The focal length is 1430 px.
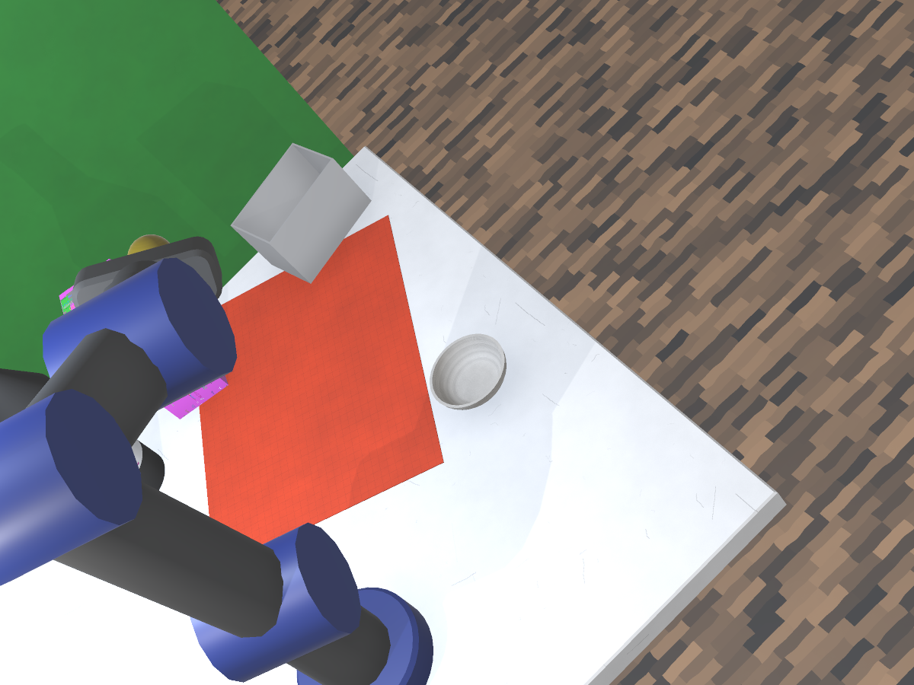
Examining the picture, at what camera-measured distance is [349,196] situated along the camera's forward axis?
5.351 feet

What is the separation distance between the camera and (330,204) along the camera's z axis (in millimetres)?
1615

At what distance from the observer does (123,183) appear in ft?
6.422

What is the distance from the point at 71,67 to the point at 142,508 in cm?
98.5

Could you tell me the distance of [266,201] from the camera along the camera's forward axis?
164.5cm

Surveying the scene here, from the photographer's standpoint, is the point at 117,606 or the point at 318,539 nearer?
the point at 318,539

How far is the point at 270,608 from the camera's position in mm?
1145

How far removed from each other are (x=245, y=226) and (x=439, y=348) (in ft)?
0.995

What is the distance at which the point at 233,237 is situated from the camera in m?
2.102

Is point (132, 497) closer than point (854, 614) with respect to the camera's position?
Yes

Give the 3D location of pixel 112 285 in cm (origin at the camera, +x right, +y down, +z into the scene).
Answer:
(-27.5, -4.5, 113.8)

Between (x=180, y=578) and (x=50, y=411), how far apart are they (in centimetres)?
18.9

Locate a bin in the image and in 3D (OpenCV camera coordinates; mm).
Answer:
(308,219), at (-166, -138, 1601)

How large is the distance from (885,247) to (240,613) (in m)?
1.244

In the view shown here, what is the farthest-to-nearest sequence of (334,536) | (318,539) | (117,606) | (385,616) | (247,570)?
(117,606) → (334,536) → (385,616) → (318,539) → (247,570)

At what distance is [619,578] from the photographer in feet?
4.093

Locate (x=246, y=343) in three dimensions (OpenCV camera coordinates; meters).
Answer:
(-0.241, 0.001, 1.636)

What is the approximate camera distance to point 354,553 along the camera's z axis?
1405mm
